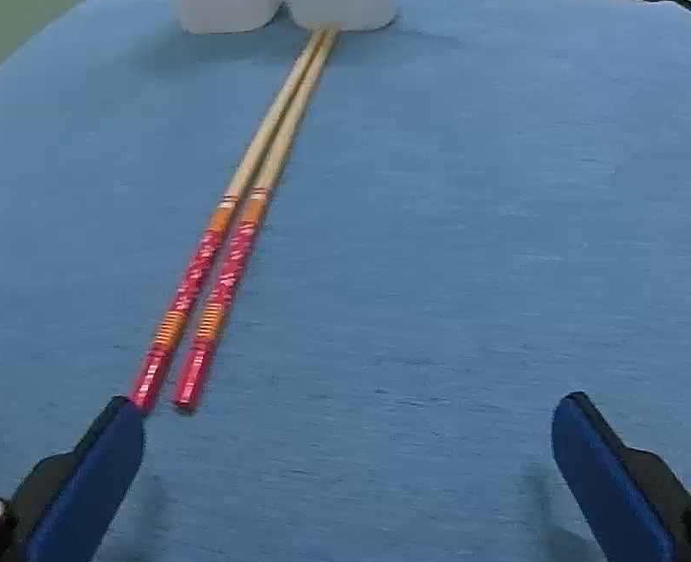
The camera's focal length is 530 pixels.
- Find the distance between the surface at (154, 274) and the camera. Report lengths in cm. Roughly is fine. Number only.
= 18
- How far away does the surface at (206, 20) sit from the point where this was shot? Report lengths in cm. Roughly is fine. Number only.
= 30
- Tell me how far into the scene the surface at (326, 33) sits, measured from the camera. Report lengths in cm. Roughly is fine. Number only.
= 28
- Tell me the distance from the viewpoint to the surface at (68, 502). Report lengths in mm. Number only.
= 75
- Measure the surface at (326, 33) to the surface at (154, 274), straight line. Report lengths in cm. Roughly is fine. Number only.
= 18
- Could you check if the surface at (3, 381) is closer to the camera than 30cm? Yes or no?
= Yes.
